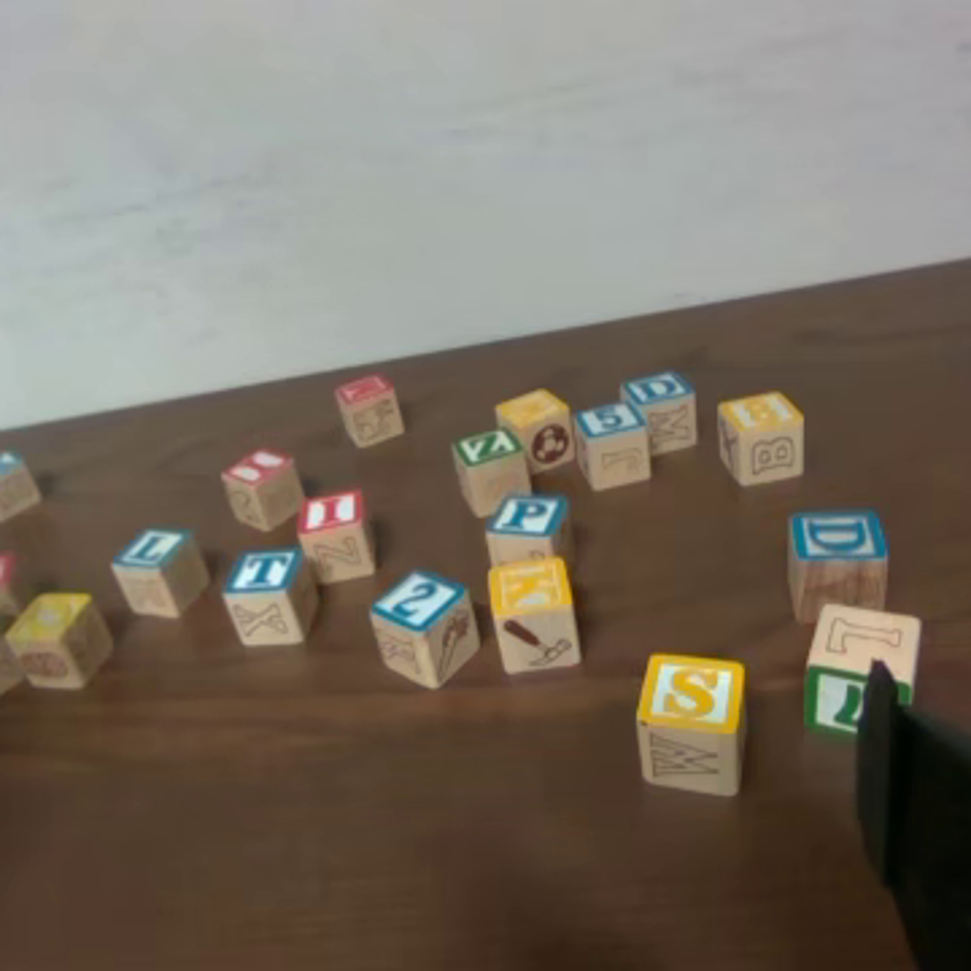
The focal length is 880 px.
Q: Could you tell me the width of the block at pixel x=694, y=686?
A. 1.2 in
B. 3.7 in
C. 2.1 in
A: A
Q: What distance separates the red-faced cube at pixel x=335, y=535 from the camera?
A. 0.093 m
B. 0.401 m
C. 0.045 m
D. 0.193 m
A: B
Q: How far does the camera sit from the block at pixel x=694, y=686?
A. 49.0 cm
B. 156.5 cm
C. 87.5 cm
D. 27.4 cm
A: D
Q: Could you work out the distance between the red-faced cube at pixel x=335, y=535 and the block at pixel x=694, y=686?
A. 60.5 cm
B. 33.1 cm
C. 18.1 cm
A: C
